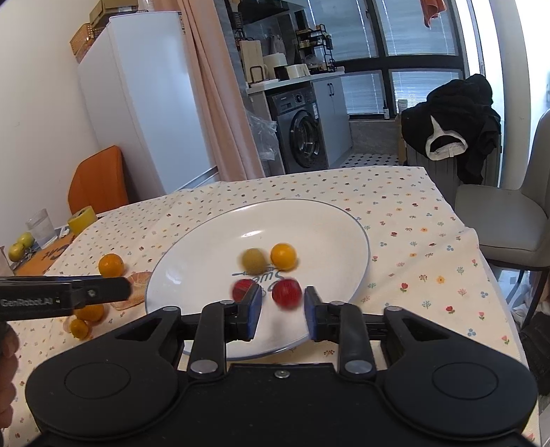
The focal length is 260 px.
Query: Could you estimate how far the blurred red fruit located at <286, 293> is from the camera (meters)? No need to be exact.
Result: About 0.19 m.
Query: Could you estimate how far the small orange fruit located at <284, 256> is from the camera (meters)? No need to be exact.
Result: About 0.24 m.
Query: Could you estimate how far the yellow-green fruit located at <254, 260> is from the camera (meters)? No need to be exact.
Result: About 0.25 m.
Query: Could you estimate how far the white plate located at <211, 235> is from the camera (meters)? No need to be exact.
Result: About 0.30 m.
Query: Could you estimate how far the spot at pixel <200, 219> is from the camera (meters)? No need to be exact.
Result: About 0.41 m.
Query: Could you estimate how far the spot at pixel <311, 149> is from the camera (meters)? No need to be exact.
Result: About 1.93 m.
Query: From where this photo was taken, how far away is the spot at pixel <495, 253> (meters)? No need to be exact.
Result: About 0.56 m.
